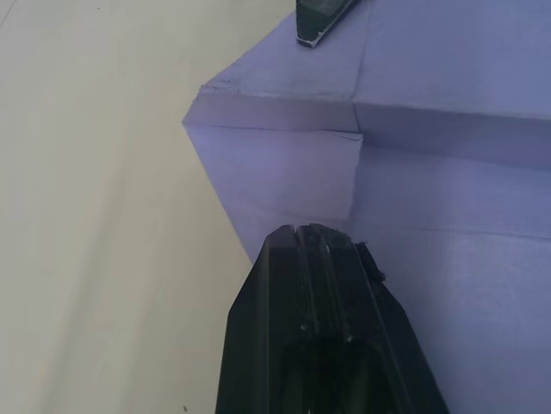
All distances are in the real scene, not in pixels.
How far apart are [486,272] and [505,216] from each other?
0.054ft

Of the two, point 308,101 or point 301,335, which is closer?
point 301,335

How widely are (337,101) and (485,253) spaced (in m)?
0.056

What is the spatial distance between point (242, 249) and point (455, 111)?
70 mm

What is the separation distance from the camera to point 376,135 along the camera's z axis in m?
0.098

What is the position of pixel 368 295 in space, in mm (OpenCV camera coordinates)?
(17, 17, 63)

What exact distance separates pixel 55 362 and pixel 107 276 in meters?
0.033

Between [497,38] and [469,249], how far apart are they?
5.5 centimetres

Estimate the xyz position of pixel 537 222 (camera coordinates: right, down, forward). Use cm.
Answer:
(6.9, 0.4, 8.8)

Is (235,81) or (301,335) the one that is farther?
(235,81)

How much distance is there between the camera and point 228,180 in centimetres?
10.7

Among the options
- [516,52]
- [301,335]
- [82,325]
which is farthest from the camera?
[82,325]

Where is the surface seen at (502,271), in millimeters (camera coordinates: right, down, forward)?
(58, 17, 86)

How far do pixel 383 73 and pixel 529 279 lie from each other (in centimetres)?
6.4

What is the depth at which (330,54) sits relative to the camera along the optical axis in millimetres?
94

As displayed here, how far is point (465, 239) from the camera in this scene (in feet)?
0.298

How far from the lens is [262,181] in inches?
4.15

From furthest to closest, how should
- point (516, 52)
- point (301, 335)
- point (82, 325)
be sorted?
1. point (82, 325)
2. point (516, 52)
3. point (301, 335)

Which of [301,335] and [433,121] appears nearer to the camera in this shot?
[301,335]

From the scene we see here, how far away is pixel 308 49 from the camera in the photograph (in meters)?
0.097

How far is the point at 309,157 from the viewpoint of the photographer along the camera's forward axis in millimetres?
104

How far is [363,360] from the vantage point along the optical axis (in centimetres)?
5.6

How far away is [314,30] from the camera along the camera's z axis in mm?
96
